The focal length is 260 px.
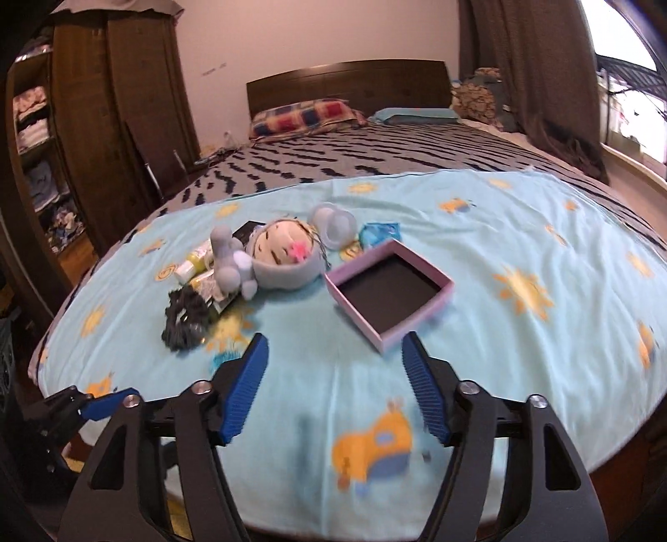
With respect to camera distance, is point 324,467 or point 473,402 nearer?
point 473,402

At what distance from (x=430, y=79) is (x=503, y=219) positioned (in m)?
1.75

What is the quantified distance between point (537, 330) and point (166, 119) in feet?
7.13

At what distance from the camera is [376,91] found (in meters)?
1.45

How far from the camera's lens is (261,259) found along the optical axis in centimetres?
23.8

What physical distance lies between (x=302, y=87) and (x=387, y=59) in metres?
0.65

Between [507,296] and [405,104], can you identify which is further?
[405,104]

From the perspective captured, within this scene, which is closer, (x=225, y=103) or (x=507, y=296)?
(x=507, y=296)

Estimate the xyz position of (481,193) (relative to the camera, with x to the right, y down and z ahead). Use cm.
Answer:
(26.2, -14.2, 38.1)

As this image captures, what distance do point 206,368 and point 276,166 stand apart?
80.4cm

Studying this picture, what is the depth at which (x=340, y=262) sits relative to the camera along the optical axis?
28.3cm

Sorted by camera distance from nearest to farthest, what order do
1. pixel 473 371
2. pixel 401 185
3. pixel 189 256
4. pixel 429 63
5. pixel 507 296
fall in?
1. pixel 473 371
2. pixel 507 296
3. pixel 189 256
4. pixel 401 185
5. pixel 429 63

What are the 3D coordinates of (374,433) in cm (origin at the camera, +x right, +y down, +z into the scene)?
(2.5, 9.6, 13.1)

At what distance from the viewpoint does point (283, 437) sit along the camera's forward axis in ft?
0.46

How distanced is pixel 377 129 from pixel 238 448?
1.37m

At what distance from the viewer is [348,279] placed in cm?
22.5

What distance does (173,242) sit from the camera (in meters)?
0.44

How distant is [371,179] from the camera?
50.0 cm

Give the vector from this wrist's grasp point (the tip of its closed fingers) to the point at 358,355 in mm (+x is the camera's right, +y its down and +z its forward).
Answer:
(18, 23, 52)

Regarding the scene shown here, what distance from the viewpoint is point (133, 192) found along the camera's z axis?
1144mm

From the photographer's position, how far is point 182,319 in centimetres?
21.7

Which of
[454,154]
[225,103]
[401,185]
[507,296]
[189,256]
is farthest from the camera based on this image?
[225,103]

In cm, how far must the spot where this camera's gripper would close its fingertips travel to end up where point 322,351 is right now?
6.6

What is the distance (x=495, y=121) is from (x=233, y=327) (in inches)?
66.21

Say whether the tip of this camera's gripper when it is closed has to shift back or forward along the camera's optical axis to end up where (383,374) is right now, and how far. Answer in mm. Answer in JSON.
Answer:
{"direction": "forward", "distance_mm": 34}

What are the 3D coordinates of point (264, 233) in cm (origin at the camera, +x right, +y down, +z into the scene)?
(-6.9, -4.1, 25.3)

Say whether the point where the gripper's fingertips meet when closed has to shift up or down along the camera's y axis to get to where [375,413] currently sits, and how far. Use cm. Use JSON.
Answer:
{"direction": "down", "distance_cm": 5.0}
